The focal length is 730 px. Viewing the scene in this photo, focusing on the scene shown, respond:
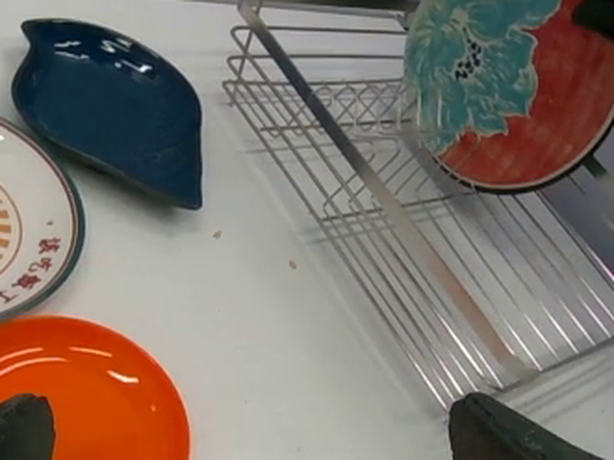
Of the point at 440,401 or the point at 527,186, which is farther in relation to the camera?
the point at 527,186

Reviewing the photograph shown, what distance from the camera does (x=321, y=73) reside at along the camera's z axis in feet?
2.69

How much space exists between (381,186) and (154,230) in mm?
173

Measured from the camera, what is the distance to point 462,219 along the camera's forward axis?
0.76 m

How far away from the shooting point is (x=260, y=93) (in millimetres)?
739

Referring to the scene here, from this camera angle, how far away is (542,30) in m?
0.66

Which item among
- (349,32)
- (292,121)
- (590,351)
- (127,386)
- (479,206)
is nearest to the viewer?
(127,386)

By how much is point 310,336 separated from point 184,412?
0.14m

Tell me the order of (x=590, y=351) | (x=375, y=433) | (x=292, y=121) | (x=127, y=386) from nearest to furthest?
(x=127, y=386), (x=375, y=433), (x=590, y=351), (x=292, y=121)

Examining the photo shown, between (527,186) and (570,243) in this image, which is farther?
(570,243)

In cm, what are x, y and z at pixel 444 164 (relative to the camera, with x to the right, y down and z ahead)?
(13.5, -6.3, 73.4)

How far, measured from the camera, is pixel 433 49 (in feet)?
2.40

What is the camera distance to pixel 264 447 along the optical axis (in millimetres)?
466

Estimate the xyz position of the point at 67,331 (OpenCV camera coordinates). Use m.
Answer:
(-0.149, 0.063, 0.441)

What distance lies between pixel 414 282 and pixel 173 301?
234mm

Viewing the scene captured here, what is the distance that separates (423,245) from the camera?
1.680 feet

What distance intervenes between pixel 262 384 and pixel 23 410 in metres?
0.38

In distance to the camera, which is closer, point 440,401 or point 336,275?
point 440,401

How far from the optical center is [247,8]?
62.4 cm

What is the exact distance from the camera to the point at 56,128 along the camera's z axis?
548mm

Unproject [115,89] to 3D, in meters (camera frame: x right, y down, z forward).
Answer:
(-0.159, -0.115, 0.616)

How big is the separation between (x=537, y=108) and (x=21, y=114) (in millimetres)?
432

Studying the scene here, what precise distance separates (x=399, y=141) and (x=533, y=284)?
0.21 meters
